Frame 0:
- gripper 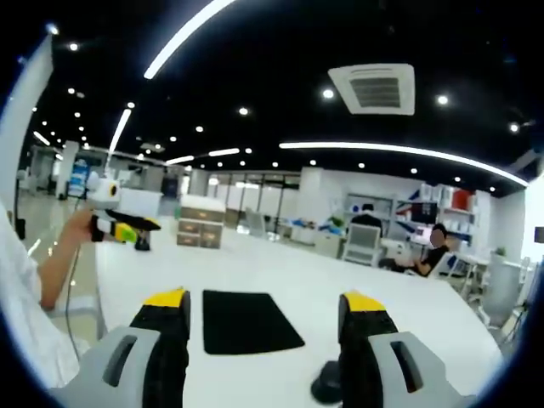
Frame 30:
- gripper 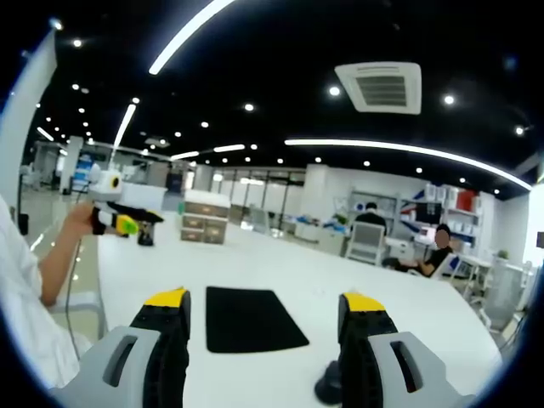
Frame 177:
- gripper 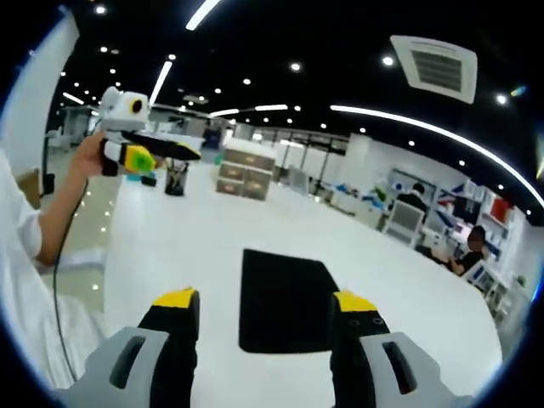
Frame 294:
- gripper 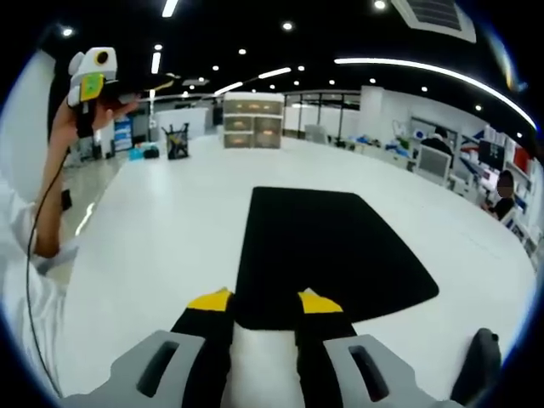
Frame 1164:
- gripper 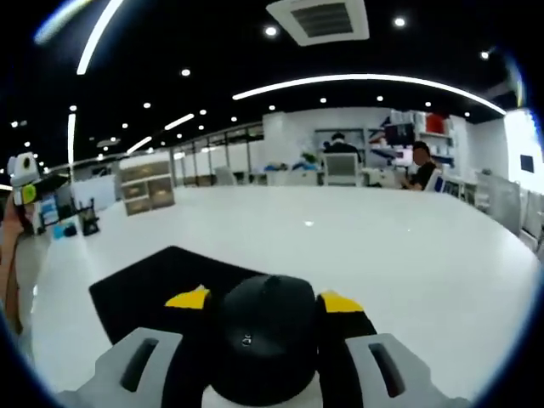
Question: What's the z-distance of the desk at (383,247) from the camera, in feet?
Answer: 0.9 ft

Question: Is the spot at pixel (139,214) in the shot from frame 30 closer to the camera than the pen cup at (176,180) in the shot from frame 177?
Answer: yes

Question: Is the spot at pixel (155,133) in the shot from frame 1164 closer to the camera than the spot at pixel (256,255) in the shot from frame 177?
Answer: no

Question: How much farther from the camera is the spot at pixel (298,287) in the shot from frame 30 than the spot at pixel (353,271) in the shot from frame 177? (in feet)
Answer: 0.5 ft

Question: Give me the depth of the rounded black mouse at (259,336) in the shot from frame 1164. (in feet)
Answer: 0.2 ft

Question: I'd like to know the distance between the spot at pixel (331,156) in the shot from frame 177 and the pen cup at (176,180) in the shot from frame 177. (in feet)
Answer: 18.0 ft

